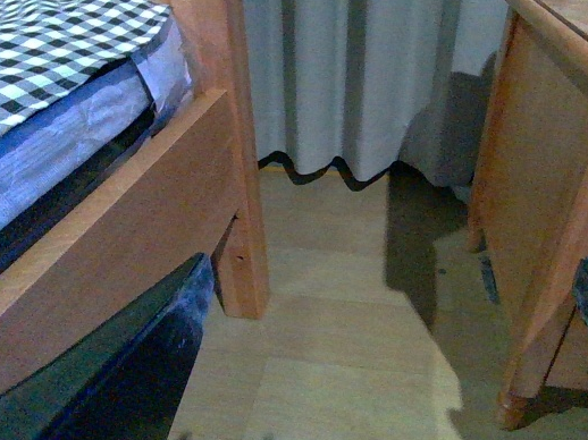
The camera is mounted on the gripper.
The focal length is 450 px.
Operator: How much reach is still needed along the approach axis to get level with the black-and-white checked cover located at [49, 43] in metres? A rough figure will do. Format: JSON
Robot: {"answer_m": 0.27}
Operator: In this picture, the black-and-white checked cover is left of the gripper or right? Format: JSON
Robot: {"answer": "left"}
